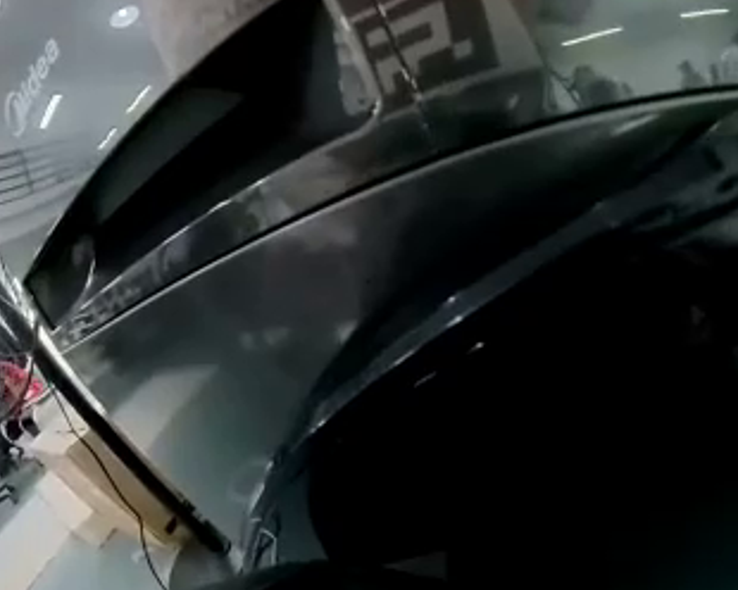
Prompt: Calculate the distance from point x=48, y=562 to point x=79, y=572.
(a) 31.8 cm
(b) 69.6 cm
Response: a

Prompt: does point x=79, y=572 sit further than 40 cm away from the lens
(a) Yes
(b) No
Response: a

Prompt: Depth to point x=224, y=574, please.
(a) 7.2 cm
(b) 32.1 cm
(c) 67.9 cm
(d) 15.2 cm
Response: c

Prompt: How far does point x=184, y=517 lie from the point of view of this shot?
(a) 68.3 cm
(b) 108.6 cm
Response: a

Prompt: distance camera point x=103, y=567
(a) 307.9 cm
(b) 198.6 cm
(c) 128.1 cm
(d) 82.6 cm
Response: d

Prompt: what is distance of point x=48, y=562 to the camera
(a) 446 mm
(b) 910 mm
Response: b

